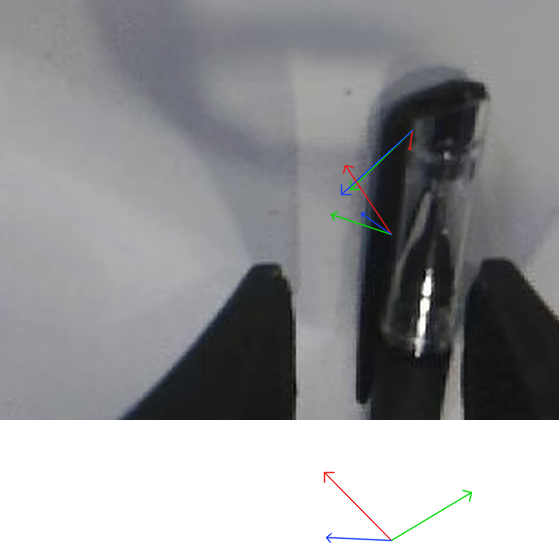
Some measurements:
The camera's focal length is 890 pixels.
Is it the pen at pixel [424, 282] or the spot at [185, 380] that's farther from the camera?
the pen at pixel [424, 282]
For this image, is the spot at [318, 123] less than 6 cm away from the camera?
nope
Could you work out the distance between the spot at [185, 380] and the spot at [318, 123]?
4.5 cm
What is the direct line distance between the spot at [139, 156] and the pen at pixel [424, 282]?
4.5 cm
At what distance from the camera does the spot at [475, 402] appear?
10.9 cm
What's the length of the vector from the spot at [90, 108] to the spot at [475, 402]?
6.7 cm
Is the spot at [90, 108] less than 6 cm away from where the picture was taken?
nope
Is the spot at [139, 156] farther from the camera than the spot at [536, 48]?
yep
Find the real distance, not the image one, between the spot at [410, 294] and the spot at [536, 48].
3.7 cm
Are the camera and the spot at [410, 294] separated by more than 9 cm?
yep
